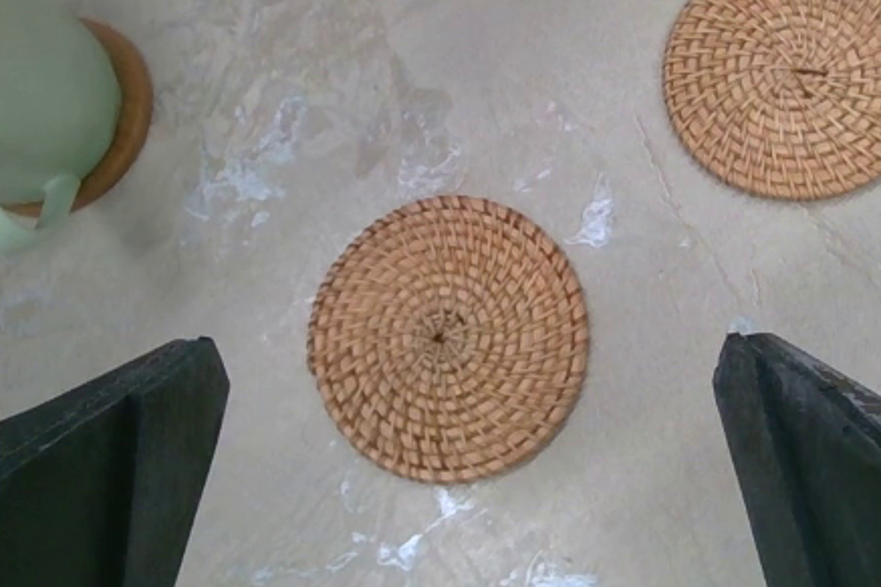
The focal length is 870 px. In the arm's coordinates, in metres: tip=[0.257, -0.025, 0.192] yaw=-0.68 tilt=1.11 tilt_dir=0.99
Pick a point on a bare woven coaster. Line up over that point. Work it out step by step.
Bare woven coaster: at (450, 319)
Spot straight below the gripper: (585, 407)
Gap right in the image ~ -0.050 m
Gap up in the image ~ 0.032 m
Image right, in the arm's axes = (cos(yaw), sin(yaw)) = (cos(-0.68), sin(-0.68)) = (0.778, -0.629)
Image up, in the arm's axes = (-sin(yaw), cos(yaw)) = (0.629, 0.778)
Move = gap right * image right + gap up * image up = -0.050 * (0.778, -0.629) + 0.032 * (0.629, 0.778) = (-0.019, 0.056) m
Target = tip + move = (0.257, -0.025) + (-0.019, 0.056) = (0.238, 0.031) m
Distance to move = sqrt((-0.019)**2 + 0.056**2) = 0.059 m
Lined up before the move (within 0.02 m)? 0.059 >= 0.02, so no
